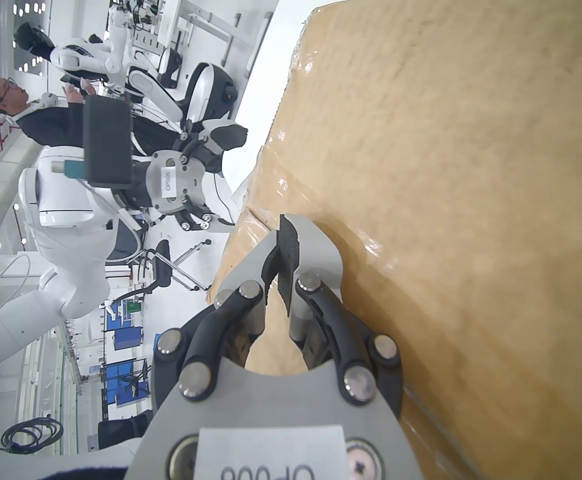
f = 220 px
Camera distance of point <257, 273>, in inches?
Its depth is about 3.7 inches.
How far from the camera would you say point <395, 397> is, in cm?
The depth is 5.7 centimetres.
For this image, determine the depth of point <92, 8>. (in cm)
Looks like 409.8 centimetres.
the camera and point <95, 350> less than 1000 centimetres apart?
Yep.
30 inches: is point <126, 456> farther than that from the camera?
Nope.
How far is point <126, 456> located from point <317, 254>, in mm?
It's about 561 millimetres.
